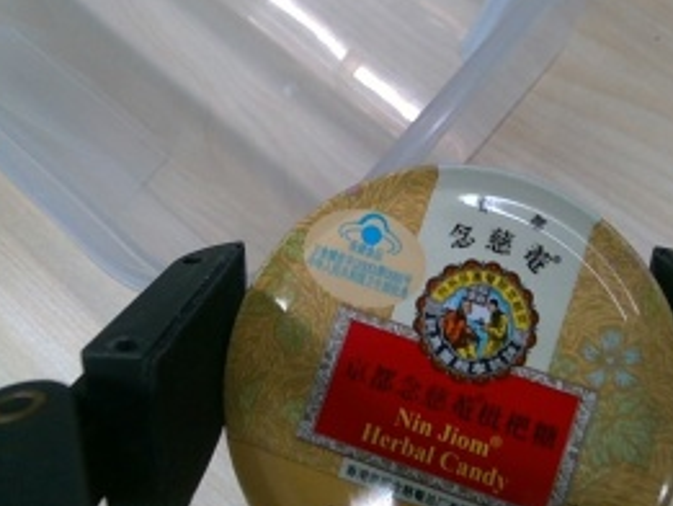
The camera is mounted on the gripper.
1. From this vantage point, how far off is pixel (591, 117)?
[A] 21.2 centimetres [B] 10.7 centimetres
[A]
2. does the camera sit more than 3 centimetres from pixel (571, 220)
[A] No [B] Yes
[B]
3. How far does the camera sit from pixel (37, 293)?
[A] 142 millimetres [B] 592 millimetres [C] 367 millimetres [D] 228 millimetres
[D]
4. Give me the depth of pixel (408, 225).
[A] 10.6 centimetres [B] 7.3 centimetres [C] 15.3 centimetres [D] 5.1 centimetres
[B]
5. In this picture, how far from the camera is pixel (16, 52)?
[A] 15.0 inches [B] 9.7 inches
[B]
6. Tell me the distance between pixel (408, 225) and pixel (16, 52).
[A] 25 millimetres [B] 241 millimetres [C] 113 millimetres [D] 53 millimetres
[B]
